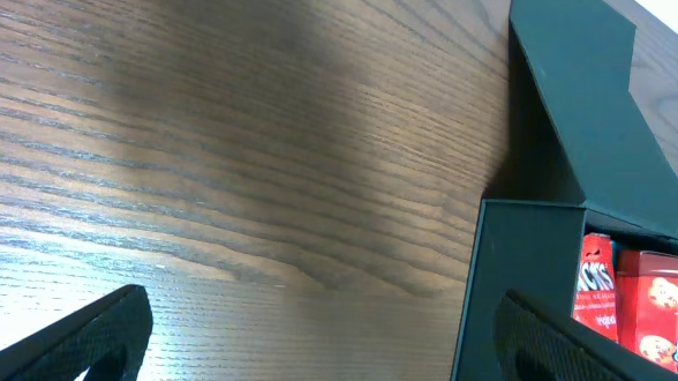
Distance from the jaw tips to the teal box at (586,179) along the approach axis, in centimeters? Tell me briefly. -> About 15.1 cm, forward only.
Left or right of the gripper: the red packet at (594,313)? Tell me briefly. -> Going by the photo, right.
You're trying to reach the Hello Panda box at (650,275). Move left or right? Answer in a sentence. -> I'm going with right.
What's the forward offset of the Hello Panda box at (650,275) from the fingertips along the tool axis, in centimeters? Tell me briefly. -> 15.9 cm from the fingertips.
Work out how far left or right the teal box at (586,179) is from the claw. Measure in centimeters. Answer in a sentence. -> It's 18.0 cm right.
If we only count the gripper's forward direction, how far is the red packet at (594,313) from the fingertips, in centimeters? Tell me briefly. -> Approx. 14.3 cm.
